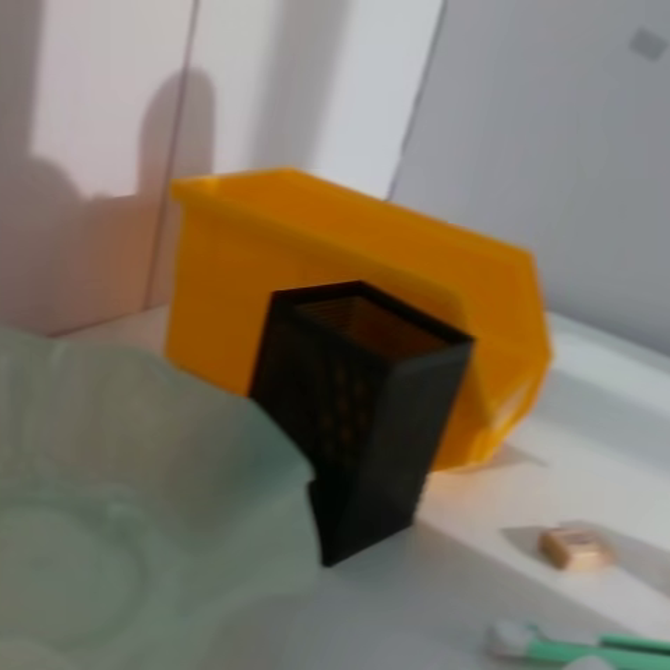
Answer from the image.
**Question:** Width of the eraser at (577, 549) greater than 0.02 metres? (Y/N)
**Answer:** Y

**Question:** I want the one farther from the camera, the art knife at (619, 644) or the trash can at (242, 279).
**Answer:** the trash can

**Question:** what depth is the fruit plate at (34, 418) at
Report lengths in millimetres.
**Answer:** 404 millimetres

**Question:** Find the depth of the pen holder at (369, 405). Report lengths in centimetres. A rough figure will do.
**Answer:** 36 centimetres

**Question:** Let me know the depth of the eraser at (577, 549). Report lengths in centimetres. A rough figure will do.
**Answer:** 43 centimetres

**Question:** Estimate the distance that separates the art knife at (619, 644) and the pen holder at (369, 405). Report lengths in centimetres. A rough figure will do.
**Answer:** 15 centimetres

